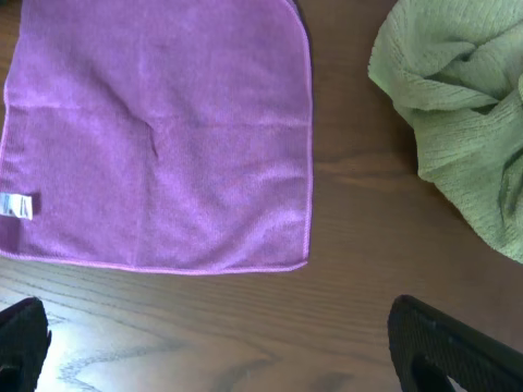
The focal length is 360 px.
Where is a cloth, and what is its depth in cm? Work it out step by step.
Location: (156, 163)
Edge pixels: (2, 137), (311, 137)
Apparent span = 311 - 2 = 309 px
True span ≈ 29.4 cm
Distance from the camera = focal length * true span / apparent span = 360 * 29.4 / 309 = 34.3 cm
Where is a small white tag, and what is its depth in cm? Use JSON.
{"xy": [13, 203], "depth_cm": 32.6}
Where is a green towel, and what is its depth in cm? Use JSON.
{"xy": [466, 66], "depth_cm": 32.8}
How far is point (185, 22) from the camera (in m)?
0.345
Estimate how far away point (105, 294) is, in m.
0.327
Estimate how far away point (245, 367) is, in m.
0.329
